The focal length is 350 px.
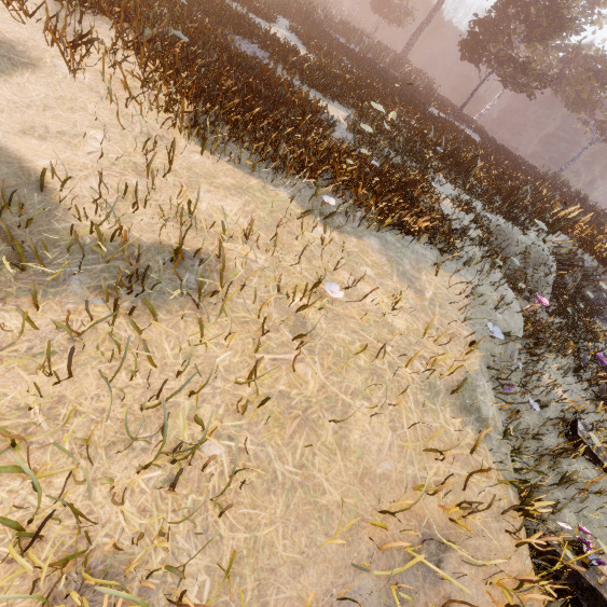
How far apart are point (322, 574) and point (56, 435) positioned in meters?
1.90

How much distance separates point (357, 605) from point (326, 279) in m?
2.88

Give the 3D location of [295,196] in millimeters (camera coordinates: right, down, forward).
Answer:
(-117, -1565, 5010)

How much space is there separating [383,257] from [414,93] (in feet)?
73.4

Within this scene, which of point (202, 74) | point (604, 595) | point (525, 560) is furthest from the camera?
point (202, 74)

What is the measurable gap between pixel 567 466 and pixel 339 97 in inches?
415

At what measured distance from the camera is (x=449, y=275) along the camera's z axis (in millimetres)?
5756

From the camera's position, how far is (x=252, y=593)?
2.03 meters

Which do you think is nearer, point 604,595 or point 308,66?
point 604,595

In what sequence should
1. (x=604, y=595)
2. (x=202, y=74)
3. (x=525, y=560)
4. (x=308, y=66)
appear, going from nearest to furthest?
(x=525, y=560)
(x=604, y=595)
(x=202, y=74)
(x=308, y=66)

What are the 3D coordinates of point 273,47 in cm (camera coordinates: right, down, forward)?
(-92, -766, 1015)

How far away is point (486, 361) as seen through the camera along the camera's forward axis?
5197mm

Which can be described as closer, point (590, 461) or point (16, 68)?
point (16, 68)

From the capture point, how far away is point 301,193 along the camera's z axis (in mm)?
5151

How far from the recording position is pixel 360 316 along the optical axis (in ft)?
13.0

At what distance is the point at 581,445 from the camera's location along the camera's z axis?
19.9 ft

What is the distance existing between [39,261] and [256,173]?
3.10 meters

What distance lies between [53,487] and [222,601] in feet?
3.75

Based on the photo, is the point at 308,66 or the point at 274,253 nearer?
the point at 274,253

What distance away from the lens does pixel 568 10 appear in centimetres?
2179

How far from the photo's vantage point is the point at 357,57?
1945cm

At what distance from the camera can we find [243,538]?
216cm

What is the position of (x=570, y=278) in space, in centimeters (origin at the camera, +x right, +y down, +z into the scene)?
(926, -88, 1229)
